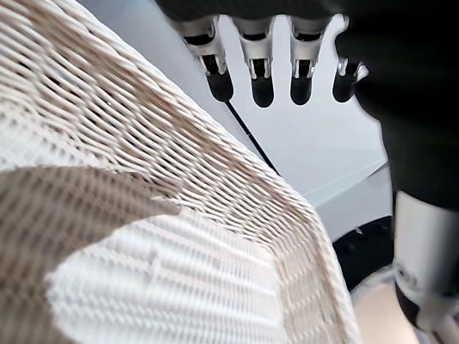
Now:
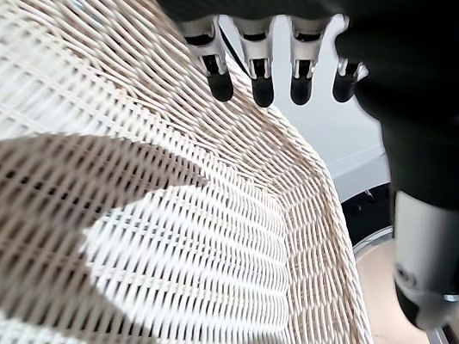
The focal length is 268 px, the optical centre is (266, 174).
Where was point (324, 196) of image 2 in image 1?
[315, 242]
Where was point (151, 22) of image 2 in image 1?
[132, 94]
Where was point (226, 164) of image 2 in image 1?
[212, 219]
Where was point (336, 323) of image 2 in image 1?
out of view
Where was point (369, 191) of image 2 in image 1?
[359, 229]
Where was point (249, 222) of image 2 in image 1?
[240, 280]
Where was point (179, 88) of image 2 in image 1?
[162, 151]
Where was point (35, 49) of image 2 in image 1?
[10, 131]
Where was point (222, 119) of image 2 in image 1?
[207, 176]
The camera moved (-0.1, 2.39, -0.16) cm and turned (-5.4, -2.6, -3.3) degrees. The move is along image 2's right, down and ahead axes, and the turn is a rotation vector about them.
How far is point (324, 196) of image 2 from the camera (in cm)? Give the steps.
Match in image 1: (315, 242)
Lens distortion: small
Without the rotation = (315, 242) rotated by (5.4, 2.6, 3.3) degrees = (323, 219)
Shift in y = 219 − 196 = 23 px
Pixels from centre = 219 − 174 = 45 px
Depth = (focal length × move down − pixels from centre × move ahead) / shift = (268 × 2.39 − 45 × (-0.16)) / 23 = (640.52 − (-7.2)) / 23 = 647.72 / 23 = 28.2 cm
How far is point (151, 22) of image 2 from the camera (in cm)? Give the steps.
Match in image 1: (132, 94)
Lens distortion: small
Without the rotation = (132, 94) rotated by (5.4, 2.6, 3.3) degrees = (148, 60)
Shift in y = 60 − 22 = 38 px
Pixels from centre = 60 − 174 = -114 px
Depth = (focal length × move down − pixels from centre × move ahead) / shift = (268 × 2.39 − (-114) × (-0.16)) / 38 = (640.52 − 18.24) / 38 = 622.28 / 38 = 16.4 cm
